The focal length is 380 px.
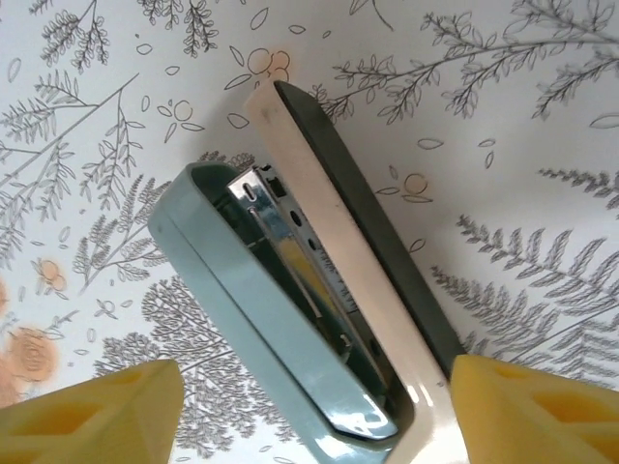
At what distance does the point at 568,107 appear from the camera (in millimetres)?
115

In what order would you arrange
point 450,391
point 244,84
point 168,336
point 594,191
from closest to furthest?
point 450,391, point 594,191, point 244,84, point 168,336

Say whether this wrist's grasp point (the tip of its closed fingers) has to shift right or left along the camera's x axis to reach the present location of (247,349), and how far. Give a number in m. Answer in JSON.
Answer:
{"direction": "left", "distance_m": 0.021}

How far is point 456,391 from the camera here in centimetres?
9.1

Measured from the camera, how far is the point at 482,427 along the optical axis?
7.9 centimetres

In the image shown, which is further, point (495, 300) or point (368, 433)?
point (495, 300)

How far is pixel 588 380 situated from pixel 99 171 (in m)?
0.21

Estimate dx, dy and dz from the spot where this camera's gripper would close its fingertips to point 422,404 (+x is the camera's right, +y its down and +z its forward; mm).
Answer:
(28, 11, 8)

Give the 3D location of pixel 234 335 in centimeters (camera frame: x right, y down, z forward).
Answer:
(-2.4, 3.2, 11.6)

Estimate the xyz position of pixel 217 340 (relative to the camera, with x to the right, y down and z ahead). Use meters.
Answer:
(-0.041, 0.047, 0.164)

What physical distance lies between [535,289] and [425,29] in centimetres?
9.4

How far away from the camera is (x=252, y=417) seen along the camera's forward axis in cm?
16.6

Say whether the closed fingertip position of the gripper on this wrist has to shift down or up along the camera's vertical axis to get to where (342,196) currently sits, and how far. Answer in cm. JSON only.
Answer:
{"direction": "up", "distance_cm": 4.5}

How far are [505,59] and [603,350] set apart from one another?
10.1 cm

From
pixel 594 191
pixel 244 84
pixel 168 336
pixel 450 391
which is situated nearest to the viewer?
pixel 450 391

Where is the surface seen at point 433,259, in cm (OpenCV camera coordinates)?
(4.3, 1.0, 13.4)

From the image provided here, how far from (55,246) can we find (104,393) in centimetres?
13.7

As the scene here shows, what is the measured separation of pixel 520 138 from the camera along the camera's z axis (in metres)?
0.12

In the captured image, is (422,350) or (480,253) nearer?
(422,350)

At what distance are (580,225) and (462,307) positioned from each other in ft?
0.15

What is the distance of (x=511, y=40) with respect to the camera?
0.12m

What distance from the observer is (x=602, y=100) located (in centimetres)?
11.2

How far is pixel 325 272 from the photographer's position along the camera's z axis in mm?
111

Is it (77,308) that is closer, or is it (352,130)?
(352,130)

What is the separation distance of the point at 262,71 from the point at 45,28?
0.333ft

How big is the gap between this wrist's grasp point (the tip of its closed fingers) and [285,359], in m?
0.02

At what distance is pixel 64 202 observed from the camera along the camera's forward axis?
0.567 ft
